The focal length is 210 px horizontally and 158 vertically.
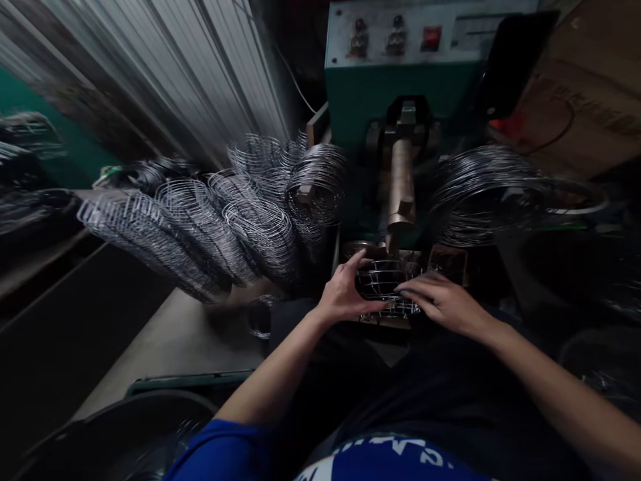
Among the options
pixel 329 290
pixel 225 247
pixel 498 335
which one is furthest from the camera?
pixel 225 247

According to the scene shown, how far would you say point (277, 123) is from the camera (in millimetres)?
1129

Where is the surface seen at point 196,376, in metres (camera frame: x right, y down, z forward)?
(-0.353, 0.517, 0.636)

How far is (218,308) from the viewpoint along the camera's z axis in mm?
1113

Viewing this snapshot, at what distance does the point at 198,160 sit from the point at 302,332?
1637 mm

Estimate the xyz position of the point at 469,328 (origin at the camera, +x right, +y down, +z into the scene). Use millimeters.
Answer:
(189, 147, 250)

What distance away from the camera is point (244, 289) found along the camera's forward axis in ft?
3.787

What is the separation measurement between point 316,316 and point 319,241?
1.964ft

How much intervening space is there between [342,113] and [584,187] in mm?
951

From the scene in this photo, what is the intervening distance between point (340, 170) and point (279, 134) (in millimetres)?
939

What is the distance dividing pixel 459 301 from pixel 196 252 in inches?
35.76

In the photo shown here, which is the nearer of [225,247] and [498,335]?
[498,335]

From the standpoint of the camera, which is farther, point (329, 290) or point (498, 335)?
point (329, 290)

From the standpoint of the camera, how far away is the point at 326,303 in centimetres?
34.2

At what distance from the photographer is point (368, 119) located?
454 mm

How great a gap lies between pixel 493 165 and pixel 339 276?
40.8 cm

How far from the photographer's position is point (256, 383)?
0.296 metres

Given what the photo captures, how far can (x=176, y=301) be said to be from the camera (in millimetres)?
1165

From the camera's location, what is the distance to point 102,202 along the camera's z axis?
643 mm

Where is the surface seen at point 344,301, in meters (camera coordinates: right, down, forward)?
(0.040, 0.128, 0.331)

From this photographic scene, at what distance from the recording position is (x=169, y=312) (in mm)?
1148

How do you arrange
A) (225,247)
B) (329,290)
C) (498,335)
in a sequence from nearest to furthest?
(498,335) → (329,290) → (225,247)
